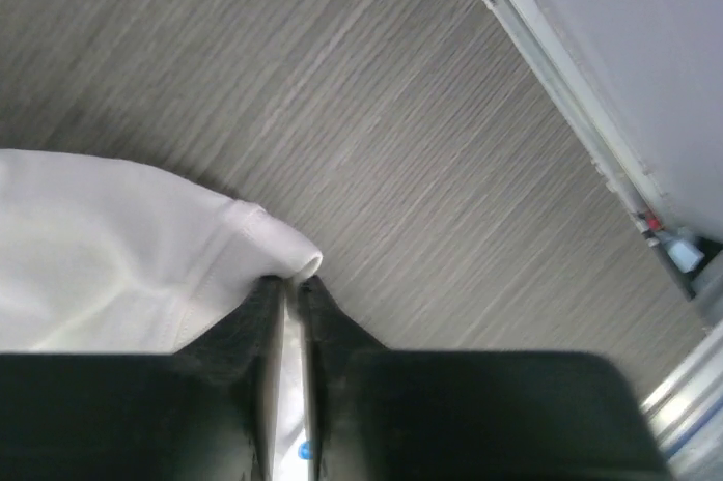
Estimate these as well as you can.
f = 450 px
Query: The white cloth @ (12, 243), relative to the gripper: left side or right side?
Result: Left
Query: what is distance of the white cloth @ (12, 243) to the camera
Roughly is fine. Spell it out.
Result: One hundred thirty-two millimetres
